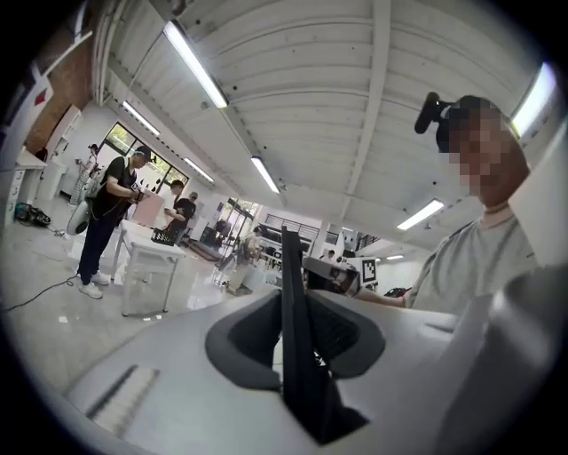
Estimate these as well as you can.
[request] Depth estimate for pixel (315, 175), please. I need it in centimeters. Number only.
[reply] 269.5
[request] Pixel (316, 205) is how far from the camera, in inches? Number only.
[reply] 159.3
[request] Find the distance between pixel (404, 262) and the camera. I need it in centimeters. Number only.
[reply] 430.6
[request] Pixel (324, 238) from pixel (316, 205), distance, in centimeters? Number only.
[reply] 104.5
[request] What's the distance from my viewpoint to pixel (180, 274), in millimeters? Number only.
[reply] 2313
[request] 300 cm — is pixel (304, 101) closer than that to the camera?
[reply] yes
